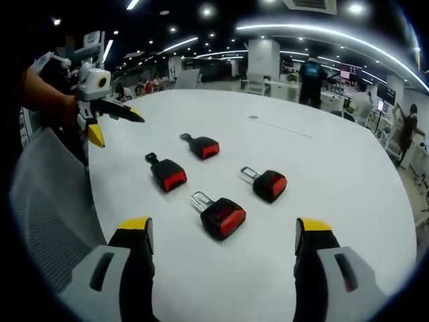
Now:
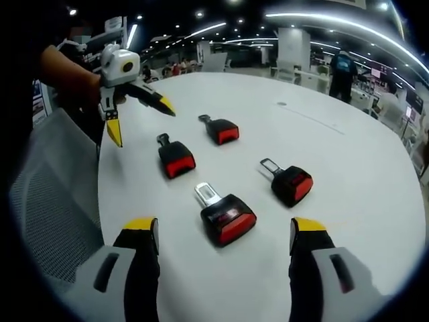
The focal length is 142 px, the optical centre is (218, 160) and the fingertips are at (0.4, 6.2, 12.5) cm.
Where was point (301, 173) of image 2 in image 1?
[276, 174]
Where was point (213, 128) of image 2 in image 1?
[196, 145]
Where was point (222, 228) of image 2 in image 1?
[221, 223]
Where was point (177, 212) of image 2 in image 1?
[178, 219]
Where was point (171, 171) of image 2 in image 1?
[167, 185]
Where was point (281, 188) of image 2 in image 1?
[261, 189]
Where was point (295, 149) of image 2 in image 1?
[269, 157]
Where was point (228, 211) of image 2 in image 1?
[224, 209]
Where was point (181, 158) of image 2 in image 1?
[175, 173]
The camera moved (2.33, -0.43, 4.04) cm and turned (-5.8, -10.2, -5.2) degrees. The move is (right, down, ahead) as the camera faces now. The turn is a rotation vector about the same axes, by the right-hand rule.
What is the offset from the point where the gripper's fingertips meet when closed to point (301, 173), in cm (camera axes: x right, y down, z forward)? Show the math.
Match in image 1: (276, 174)
Lens distortion: too large to triangulate
Depth ≈ 17.1 cm
Right of the camera ≈ 11.5 cm
Down from the camera ≈ 1.8 cm
Offset = (right, down, depth) − fingertips = (11.5, 1.8, 17.1) − (0.4, 6.2, 12.5) = (11.1, -4.4, 4.6) cm
If I closed now, would that point be between the fingertips? no
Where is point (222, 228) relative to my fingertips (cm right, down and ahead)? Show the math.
Match in image 1: (221, 223)
Lens distortion: small
With the camera's turn undone = (221, 223) rotated by (5.8, 10.2, 5.2) degrees = (241, 208)
Disparity in y = 208 − 228 = -20 px
Pixels from centre = 208 − 160 = 48 px
Depth = (focal length × move down − pixels from centre × move ahead) / disparity = (142 × (-0.43) − 48 × 4.04) / (-20) = (-61.06 − 193.92) / (-20) = -254.98 / (-20) = 12.7 cm
Right of the camera ≈ 0.5 cm
Down from the camera ≈ 6.5 cm
Offset = (right, down, depth) − fingertips = (0.5, 6.5, 12.7) − (0.4, 6.2, 12.5) = (0.1, 0.3, 0.2) cm
If I closed now, would that point be between the fingertips? yes
